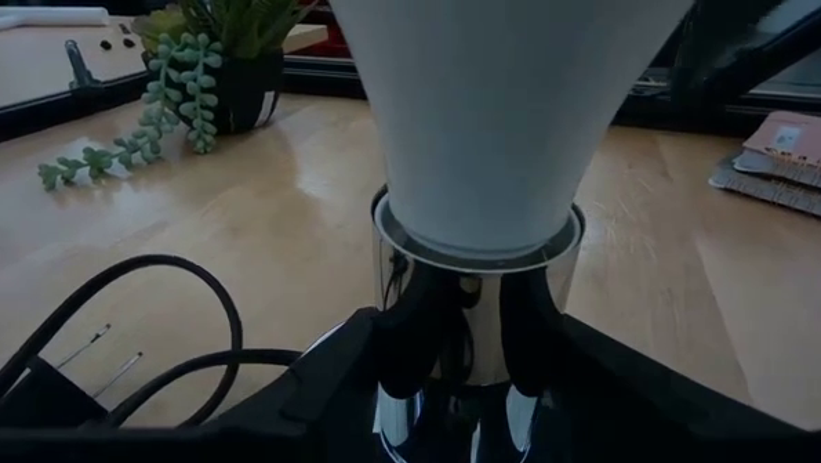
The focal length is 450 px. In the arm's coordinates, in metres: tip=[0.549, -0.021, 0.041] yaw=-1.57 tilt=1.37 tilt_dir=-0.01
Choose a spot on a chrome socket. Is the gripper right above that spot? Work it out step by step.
Chrome socket: pixel (476, 353)
Going straight down, the gripper lands at: (448, 440)
Gap right in the image ≈ 0.000 m
Gap up in the image ≈ -0.019 m, ignoring height (the point only appears above the landing spot because of the viewpoint)
Image right, in the arm's axes = (cos(yaw), sin(yaw)) = (cos(-1.57), sin(-1.57)) = (0.001, -1.000)
Image up, in the arm's axes = (-sin(yaw), cos(yaw)) = (1.000, 0.001)
Move = gap right × image right + gap up × image up = 0.000 × (0.001, -1.000) + (-0.019) × (1.000, 0.001) = (-0.019, 0.000) m
Target = tip + move = (0.549, -0.021) + (-0.019, 0.000) = (0.530, -0.021) m
Distance to move = √((-0.019)² + 0.000²) = 0.019 m
Lined up (within 0.02 m)? 0.019 < 0.02, so yes
